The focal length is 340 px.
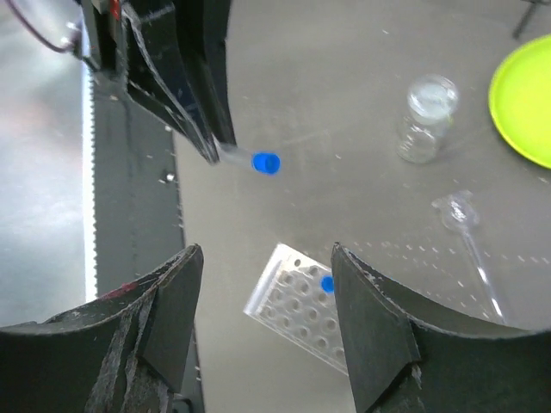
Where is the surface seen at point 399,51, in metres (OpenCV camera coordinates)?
(0.145, -0.185, 0.391)

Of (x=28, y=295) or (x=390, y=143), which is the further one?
(x=28, y=295)

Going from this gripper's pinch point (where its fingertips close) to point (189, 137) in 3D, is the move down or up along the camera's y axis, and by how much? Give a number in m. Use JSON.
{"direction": "up", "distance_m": 0.073}

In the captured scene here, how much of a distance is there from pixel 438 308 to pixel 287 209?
0.29 meters

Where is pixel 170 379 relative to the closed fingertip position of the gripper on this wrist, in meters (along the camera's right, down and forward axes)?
(-0.029, 0.032, -0.046)

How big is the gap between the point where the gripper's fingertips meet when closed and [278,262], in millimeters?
210

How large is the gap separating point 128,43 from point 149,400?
0.17 m

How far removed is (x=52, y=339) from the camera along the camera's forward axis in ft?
0.16

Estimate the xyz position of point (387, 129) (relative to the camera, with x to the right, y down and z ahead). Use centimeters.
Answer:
(12.4, -8.8, 37.0)

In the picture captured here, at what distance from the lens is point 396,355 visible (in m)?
0.07

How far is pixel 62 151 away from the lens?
460 millimetres

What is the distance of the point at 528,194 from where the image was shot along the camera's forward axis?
32.1 centimetres

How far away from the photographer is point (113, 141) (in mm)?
445

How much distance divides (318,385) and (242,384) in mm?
76

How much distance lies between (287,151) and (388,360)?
0.33m

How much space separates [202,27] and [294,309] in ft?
0.85

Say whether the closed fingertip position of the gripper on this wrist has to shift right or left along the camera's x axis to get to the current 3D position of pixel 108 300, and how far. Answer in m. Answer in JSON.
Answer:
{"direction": "left", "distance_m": 0.040}

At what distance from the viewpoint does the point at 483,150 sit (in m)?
0.34

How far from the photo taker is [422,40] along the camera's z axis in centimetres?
38.8

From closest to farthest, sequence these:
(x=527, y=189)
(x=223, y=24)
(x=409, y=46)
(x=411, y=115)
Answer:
1. (x=223, y=24)
2. (x=411, y=115)
3. (x=527, y=189)
4. (x=409, y=46)

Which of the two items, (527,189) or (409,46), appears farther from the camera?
(409,46)

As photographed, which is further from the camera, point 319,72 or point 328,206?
point 319,72

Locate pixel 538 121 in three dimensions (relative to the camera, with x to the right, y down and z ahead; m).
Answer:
(0.261, -0.087, 0.330)

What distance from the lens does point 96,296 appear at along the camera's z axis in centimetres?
39.0

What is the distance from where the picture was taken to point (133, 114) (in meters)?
0.45

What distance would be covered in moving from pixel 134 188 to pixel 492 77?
0.43 m

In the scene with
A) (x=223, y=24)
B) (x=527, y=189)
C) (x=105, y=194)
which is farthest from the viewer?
(x=105, y=194)
